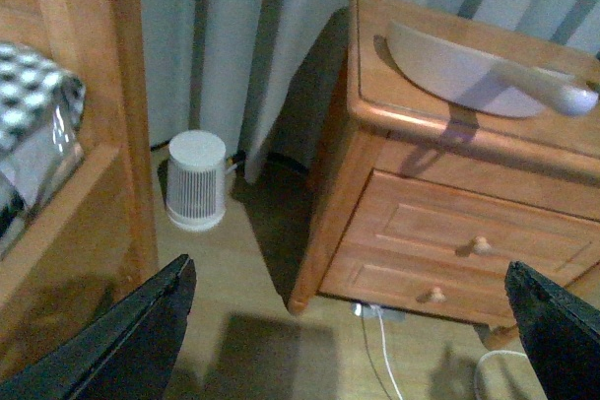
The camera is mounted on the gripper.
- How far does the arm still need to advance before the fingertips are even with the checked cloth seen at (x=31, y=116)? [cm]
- 21.7 centimeters
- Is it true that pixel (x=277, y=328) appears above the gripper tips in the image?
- No
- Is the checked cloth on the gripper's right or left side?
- Left
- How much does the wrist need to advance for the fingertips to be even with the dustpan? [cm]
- 34.2 centimeters
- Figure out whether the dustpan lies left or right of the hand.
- Right
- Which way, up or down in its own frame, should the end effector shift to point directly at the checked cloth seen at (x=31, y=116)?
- Down
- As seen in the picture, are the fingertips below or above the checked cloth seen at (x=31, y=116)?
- Below
